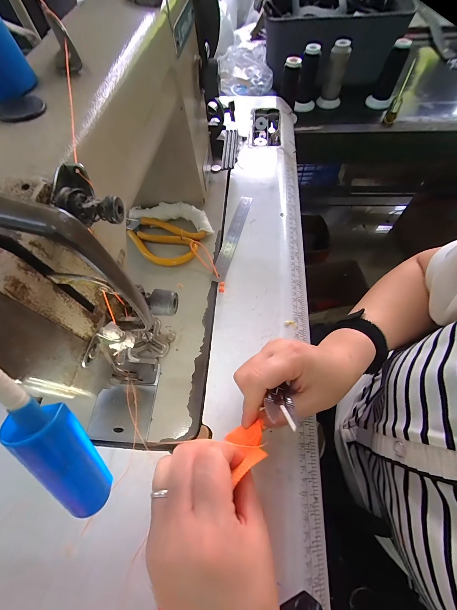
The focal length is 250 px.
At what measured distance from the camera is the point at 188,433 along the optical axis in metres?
0.25

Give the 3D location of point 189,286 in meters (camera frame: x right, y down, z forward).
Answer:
(-0.053, -0.025, 0.336)

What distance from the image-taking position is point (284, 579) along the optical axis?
20.2cm

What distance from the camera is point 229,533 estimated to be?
0.425 feet

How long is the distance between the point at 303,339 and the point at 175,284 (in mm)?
182

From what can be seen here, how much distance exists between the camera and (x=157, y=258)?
350mm

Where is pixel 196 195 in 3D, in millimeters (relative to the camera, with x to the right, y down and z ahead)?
(-51, -173, 394)

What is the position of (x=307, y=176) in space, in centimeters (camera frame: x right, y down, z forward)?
(46.0, -74.4, 144.4)

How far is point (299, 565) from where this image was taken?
0.689ft

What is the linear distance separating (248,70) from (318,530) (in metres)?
0.95

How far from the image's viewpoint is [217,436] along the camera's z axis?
0.817 feet

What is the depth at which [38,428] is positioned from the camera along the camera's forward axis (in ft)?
0.30

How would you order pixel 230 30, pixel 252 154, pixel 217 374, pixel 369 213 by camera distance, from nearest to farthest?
pixel 217 374, pixel 252 154, pixel 230 30, pixel 369 213

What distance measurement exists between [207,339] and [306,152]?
68.8 centimetres

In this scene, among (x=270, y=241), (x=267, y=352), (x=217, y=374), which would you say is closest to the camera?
(x=267, y=352)

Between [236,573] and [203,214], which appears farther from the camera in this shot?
[203,214]

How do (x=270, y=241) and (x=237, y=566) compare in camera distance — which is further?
(x=270, y=241)

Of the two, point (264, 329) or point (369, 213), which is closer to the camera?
point (264, 329)

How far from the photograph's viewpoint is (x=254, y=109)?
0.54 m

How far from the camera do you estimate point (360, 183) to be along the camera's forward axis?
152.6cm

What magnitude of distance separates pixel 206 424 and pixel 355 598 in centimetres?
31.9

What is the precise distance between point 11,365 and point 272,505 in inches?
9.30

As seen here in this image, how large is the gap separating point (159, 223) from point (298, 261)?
21.8 cm
